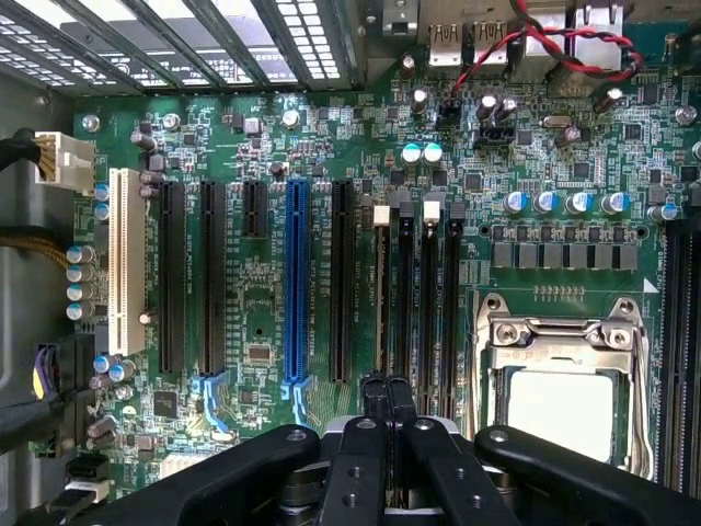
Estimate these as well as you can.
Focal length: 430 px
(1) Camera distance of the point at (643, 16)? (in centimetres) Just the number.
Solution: 16.7
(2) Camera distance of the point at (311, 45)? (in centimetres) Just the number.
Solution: 15.6
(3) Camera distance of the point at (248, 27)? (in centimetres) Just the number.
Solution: 14.9
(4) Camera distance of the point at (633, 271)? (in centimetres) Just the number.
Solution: 18.6
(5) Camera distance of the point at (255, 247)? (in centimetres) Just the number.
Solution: 20.4
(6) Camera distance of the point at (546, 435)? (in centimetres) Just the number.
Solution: 18.5
